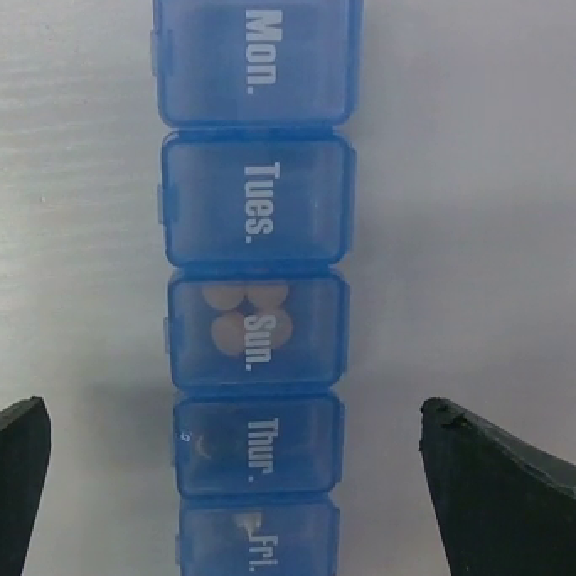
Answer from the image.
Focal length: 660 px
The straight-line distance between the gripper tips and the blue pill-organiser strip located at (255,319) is 2 cm.
